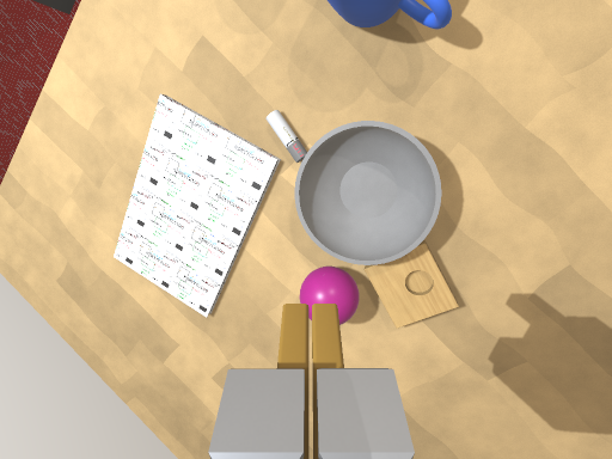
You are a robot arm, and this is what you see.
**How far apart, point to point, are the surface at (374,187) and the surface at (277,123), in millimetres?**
about 106 millimetres

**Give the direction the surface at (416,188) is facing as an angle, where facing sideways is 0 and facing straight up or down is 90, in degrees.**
about 46 deg

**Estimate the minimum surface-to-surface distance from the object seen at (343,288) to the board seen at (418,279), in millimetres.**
about 13 millimetres

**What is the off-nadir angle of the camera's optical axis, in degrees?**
about 22 deg

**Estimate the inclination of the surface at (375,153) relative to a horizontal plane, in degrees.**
about 37 deg

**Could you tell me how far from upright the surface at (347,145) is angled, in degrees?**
about 42 deg

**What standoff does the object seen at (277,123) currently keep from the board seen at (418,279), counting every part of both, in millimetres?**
about 119 millimetres

